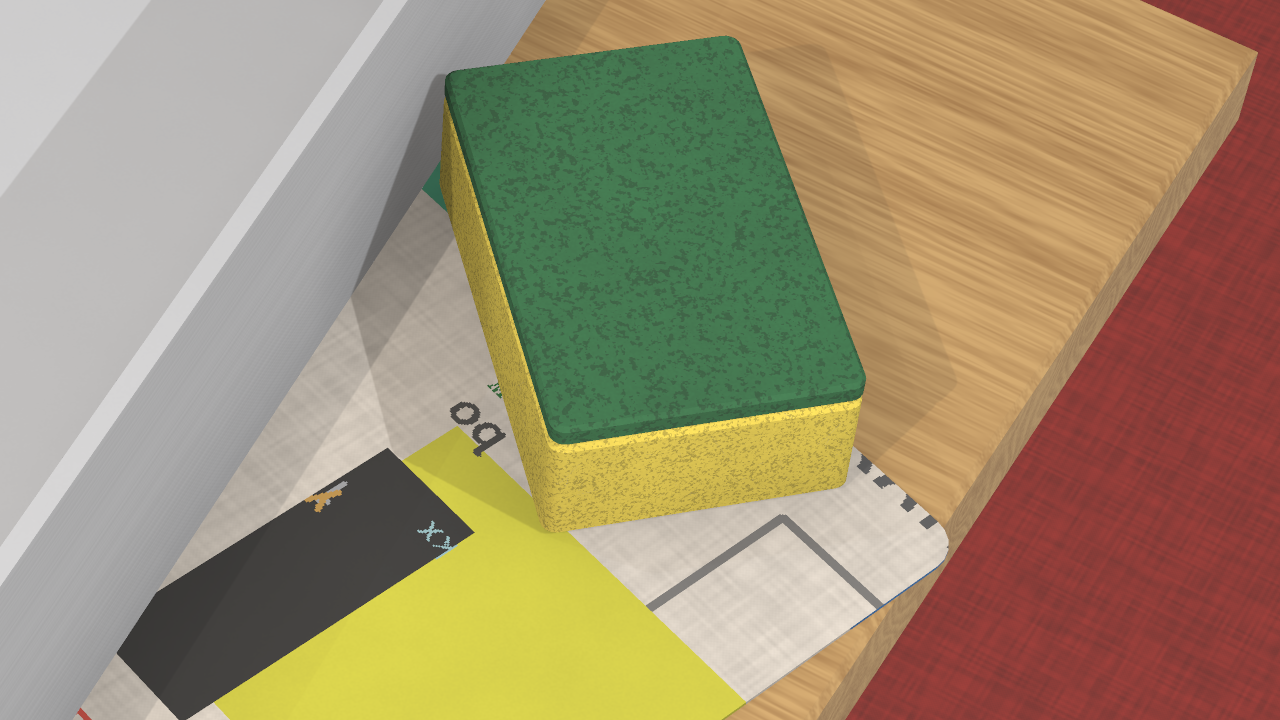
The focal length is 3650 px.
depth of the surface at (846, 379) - 80.1 cm
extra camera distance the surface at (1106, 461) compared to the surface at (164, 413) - 114.4 cm
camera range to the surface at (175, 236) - 85.9 cm
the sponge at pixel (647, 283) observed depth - 81.4 cm
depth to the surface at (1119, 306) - 197.2 cm
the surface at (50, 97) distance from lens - 88.5 cm
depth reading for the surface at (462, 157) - 84.4 cm
